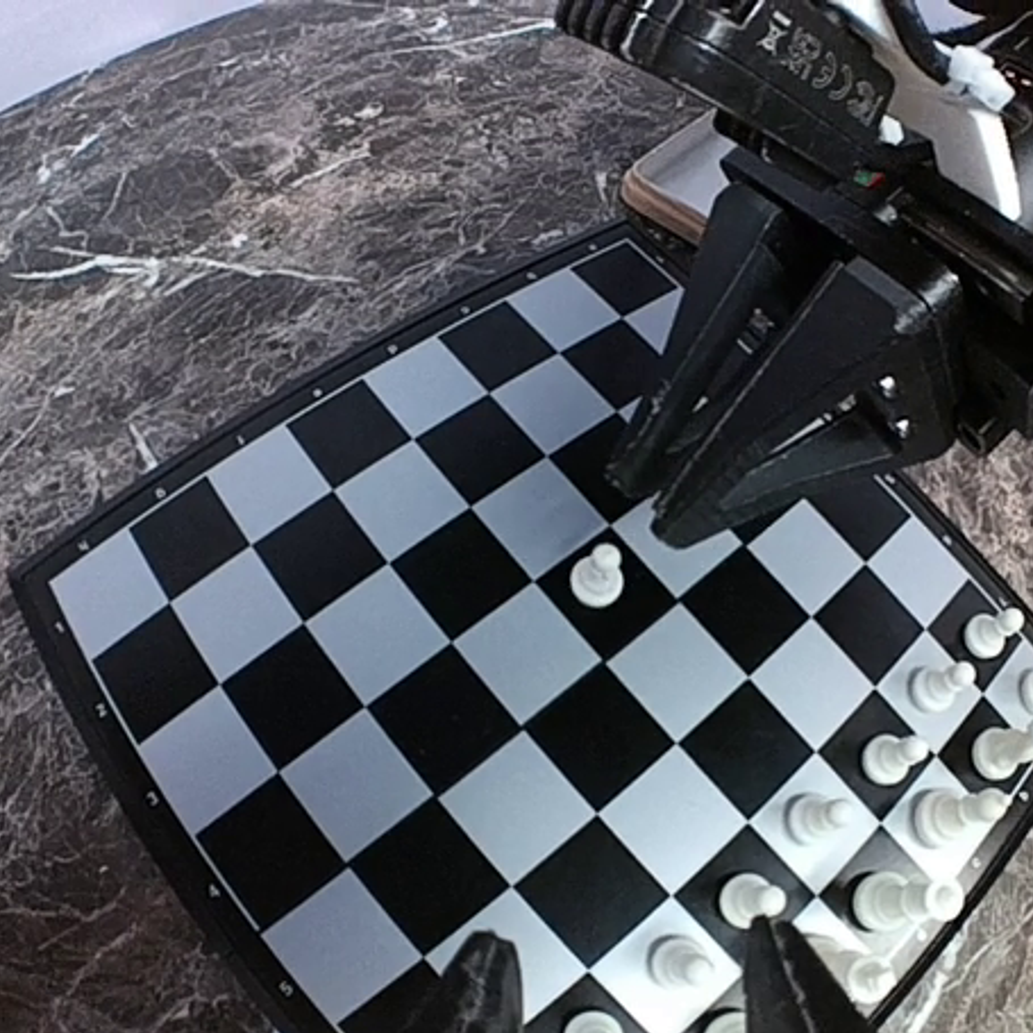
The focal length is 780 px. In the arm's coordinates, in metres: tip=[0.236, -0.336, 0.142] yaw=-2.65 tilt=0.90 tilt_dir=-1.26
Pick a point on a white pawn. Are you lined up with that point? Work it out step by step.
White pawn: at (598, 580)
Spot straight below the gripper: (540, 935)
Error right in the picture ≈ 0.014 m
Error up in the picture ≈ 0.105 m
Picture right, in the arm's axes = (cos(yaw), sin(yaw)) = (cos(-2.65), sin(-2.65)) = (-0.882, -0.472)
Picture up, in the arm's axes = (-sin(yaw), cos(yaw)) = (0.472, -0.882)
Move = error right × picture right + error up × picture up = 0.014 × (-0.882, -0.472) + 0.105 × (0.472, -0.882) = (0.037, -0.099) m
New position = tip + move = (0.236, -0.336) + (0.037, -0.099) = (0.273, -0.435) m
Distance to move = √(0.037² + (-0.099)²) = 0.106 m
Lined up (within 0.02 m)? 0.106 ≥ 0.02, so no
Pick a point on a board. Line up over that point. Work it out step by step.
Board: at (371, 736)
Spot straight below the gripper: (540, 935)
Error right in the picture ≈ -0.050 m
Error up in the picture ≈ 0.054 m
Picture right, in the arm's axes = (cos(yaw), sin(yaw)) = (cos(-2.65), sin(-2.65)) = (-0.882, -0.472)
Picture up, in the arm's axes = (-sin(yaw), cos(yaw)) = (0.472, -0.882)
Move = error right × picture right + error up × picture up = -0.050 × (-0.882, -0.472) + 0.054 × (0.472, -0.882) = (0.070, -0.024) m
New position = tip + move = (0.236, -0.336) + (0.070, -0.024) = (0.306, -0.360) m
Distance to move = √(0.070² + (-0.024)²) = 0.074 m
Lined up already (within 0.02 m)? 0.074 ≥ 0.02, so no
